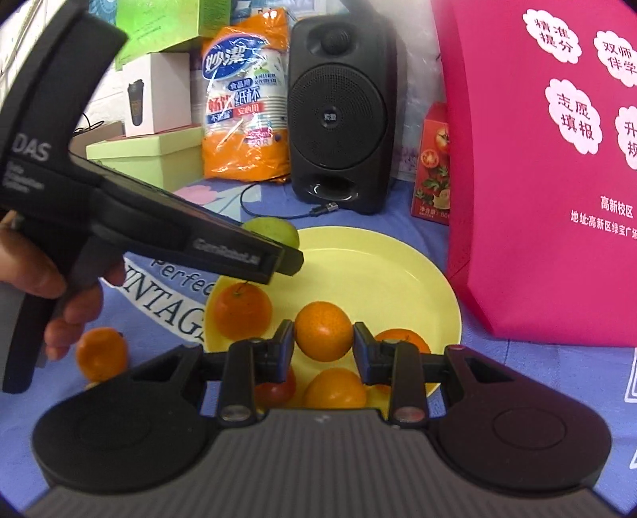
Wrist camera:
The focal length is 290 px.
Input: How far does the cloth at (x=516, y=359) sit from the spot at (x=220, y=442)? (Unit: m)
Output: 0.208 m.
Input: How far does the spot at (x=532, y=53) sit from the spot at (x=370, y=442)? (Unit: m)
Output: 0.300 m.
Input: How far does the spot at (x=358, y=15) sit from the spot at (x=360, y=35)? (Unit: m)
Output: 0.026 m.
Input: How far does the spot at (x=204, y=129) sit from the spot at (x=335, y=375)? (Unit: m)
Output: 0.405 m.
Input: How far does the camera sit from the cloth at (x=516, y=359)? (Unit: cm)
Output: 17.1 cm.
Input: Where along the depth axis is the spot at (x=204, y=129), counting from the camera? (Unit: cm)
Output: 40.0 cm.
